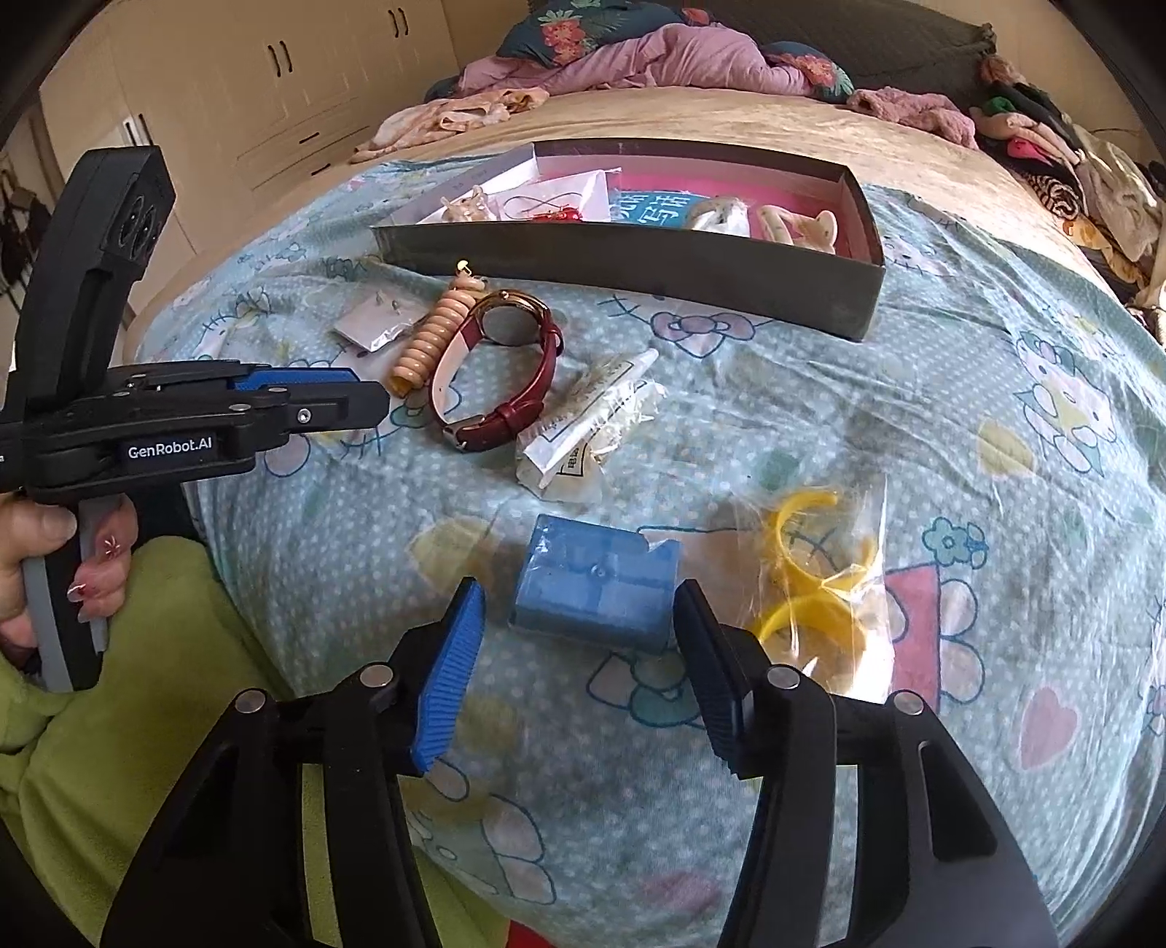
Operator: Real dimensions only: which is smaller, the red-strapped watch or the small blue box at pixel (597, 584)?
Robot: the small blue box
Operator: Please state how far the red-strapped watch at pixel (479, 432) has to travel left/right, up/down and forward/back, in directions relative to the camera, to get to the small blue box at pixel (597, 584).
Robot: 42 millimeters to the right, then 45 millimeters down, then 52 millimeters back
